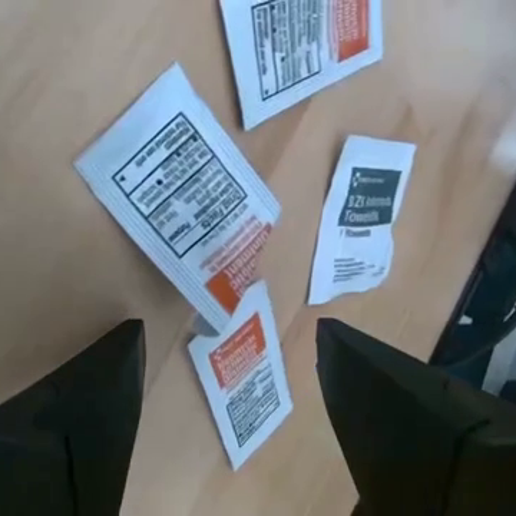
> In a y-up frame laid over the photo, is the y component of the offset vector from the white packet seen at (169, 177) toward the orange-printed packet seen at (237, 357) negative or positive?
negative
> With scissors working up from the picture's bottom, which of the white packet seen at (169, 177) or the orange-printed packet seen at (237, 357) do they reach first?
the orange-printed packet
